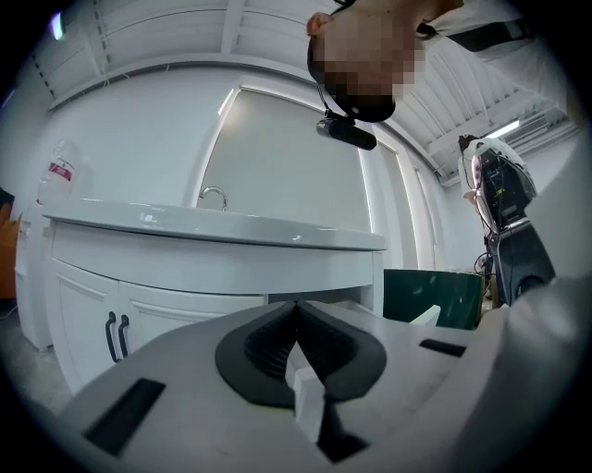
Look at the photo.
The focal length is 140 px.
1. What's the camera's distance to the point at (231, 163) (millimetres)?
approximately 949 mm
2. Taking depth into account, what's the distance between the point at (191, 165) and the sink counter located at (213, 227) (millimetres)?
approximately 762 mm
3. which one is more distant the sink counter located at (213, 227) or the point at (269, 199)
the point at (269, 199)
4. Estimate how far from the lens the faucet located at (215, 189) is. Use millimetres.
approximately 588 mm
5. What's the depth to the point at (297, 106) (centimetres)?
approximately 133.9 cm
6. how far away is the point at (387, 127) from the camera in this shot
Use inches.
approximately 66.4 in
